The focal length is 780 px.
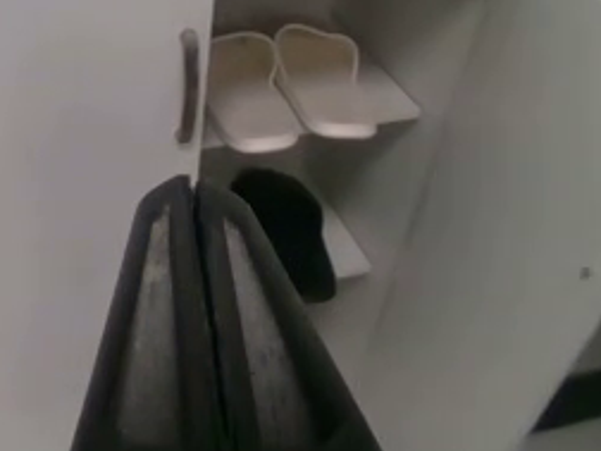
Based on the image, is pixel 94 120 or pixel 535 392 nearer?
pixel 94 120

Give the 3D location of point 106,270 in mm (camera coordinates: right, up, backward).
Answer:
(-174, -40, -680)

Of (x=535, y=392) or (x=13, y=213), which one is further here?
(x=535, y=392)

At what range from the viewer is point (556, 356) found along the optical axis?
72.1 centimetres

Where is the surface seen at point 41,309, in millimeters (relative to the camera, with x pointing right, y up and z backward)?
(-234, -76, -677)

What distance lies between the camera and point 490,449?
0.835m

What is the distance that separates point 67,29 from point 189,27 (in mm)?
89

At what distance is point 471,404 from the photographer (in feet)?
2.787

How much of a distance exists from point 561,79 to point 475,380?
32.3 cm

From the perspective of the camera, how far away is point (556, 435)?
4.383ft

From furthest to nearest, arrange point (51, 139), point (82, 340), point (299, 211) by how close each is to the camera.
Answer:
1. point (299, 211)
2. point (82, 340)
3. point (51, 139)

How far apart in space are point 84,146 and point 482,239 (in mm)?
391

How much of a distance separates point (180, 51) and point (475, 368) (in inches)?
18.02

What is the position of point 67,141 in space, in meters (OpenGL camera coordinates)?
(-0.176, 0.064, -0.574)

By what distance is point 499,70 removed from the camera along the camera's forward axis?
2.358ft

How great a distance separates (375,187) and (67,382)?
413 millimetres

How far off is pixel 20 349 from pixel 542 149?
486mm

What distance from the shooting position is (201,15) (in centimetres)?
55.4

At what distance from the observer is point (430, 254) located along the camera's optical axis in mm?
864

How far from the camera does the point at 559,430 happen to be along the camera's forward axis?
1.341m

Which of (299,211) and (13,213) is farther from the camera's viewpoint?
(299,211)

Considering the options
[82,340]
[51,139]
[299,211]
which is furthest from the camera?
[299,211]

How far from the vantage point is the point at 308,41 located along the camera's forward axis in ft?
2.700
